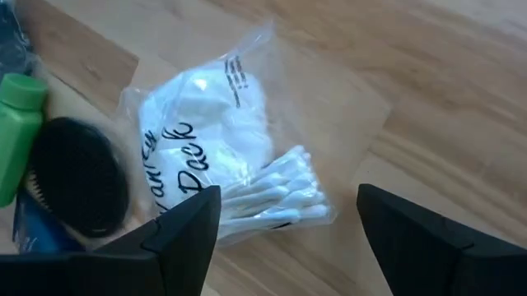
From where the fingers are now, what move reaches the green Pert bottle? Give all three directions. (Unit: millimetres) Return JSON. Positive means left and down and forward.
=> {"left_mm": 174, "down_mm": -29, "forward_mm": 82}
